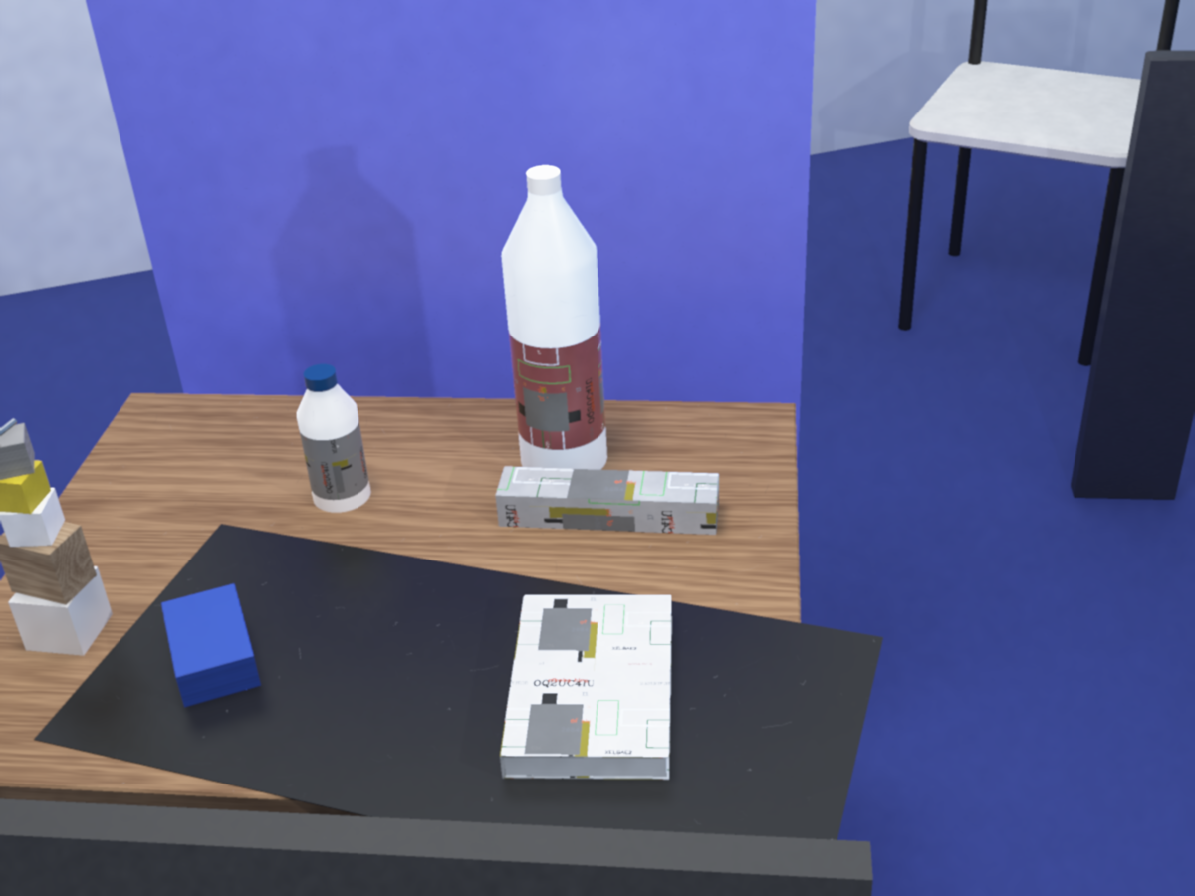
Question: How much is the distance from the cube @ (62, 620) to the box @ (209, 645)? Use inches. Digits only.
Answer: 5

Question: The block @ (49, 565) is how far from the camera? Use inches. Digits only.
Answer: 46

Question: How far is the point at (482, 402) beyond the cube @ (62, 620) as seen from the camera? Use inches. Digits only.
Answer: 13

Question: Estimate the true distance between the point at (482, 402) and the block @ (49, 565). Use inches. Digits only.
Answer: 20

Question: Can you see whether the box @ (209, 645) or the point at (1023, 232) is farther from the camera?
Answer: point at (1023, 232)

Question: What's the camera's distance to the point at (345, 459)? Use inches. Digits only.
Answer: 53

